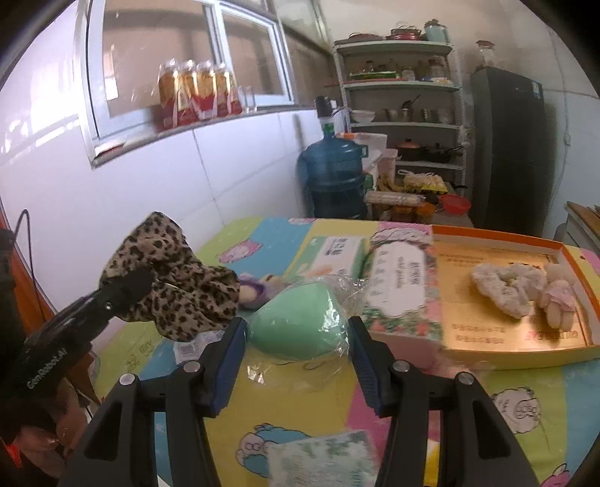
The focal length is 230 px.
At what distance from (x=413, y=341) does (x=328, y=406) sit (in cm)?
9.3

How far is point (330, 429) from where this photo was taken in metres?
0.155

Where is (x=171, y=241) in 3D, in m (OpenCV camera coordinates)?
(-0.086, -0.014, 0.140)

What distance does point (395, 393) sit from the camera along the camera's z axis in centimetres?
6.3

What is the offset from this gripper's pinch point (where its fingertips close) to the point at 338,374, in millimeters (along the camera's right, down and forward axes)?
(38, 70, 70)

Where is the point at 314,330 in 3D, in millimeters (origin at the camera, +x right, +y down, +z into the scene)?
(8, 30, 99)

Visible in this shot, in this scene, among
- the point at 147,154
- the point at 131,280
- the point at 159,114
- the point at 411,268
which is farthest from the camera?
the point at 159,114

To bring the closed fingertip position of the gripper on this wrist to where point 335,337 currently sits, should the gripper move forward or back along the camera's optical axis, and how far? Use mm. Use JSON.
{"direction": "back", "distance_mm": 31}

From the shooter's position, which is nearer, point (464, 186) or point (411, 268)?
point (411, 268)

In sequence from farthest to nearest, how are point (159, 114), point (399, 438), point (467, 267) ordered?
point (159, 114) > point (467, 267) > point (399, 438)

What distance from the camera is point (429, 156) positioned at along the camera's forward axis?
1.545 metres

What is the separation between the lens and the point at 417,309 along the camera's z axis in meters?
0.170

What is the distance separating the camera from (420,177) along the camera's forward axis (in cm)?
122.4

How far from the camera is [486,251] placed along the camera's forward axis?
27.7 centimetres

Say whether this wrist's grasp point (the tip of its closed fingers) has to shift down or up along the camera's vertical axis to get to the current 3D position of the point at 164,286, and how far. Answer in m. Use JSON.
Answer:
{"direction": "up", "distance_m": 0.020}

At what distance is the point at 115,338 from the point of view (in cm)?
28.8

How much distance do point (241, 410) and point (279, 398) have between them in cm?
4.0

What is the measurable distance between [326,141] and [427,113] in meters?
1.394

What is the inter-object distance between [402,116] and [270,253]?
6.107 feet

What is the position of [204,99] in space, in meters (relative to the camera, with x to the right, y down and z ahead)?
(-0.231, -0.404, 0.432)

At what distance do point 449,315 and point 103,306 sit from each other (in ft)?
0.997

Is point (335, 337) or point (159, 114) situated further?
point (159, 114)

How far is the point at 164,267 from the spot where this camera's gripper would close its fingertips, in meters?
0.098

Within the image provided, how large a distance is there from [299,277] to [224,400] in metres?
0.162

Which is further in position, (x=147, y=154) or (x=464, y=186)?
(x=464, y=186)

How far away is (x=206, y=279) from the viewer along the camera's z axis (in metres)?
0.148

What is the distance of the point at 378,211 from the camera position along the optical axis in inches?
38.46
